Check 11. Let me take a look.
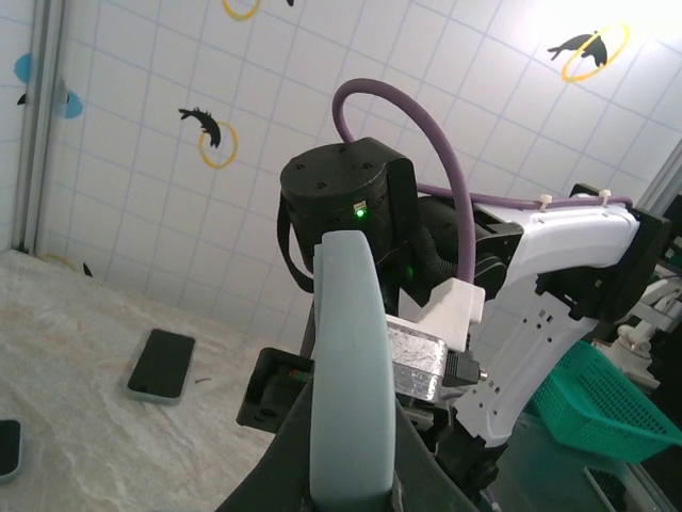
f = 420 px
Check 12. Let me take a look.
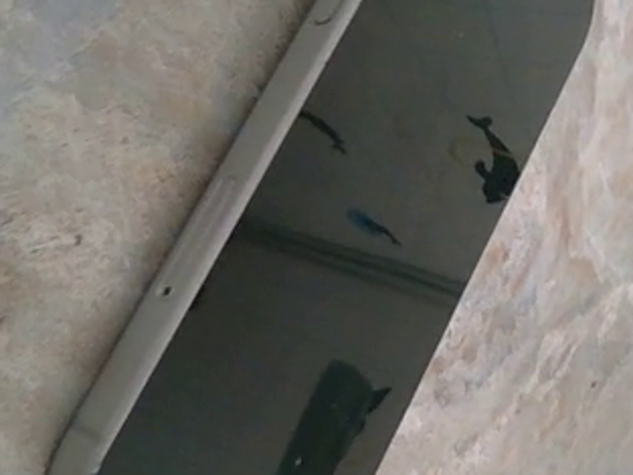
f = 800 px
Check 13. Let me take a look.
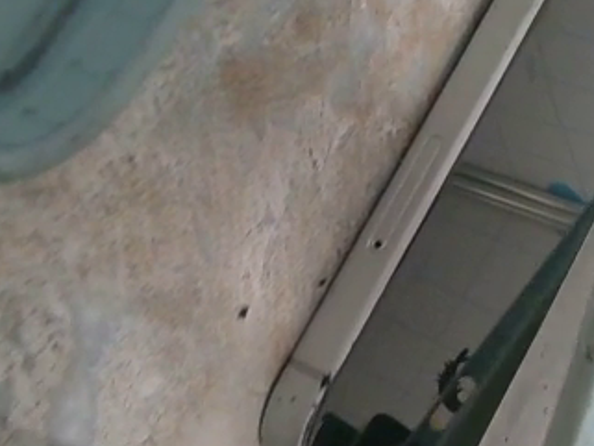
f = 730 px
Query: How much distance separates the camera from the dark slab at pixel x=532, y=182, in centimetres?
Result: 14 cm
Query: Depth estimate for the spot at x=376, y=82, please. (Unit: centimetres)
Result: 10 cm
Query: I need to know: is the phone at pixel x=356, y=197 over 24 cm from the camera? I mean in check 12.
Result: no
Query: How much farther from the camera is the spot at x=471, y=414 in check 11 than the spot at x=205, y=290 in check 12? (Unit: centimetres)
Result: 40 cm
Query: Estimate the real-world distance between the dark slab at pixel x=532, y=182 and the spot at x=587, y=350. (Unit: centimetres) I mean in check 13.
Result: 6 cm
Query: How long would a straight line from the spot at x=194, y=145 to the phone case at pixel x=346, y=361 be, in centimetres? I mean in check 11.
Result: 73 cm
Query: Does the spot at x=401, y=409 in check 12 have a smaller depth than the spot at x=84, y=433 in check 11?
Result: yes
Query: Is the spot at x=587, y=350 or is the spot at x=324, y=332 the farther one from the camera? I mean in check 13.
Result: the spot at x=587, y=350
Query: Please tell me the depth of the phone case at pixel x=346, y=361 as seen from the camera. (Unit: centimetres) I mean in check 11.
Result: 7 cm
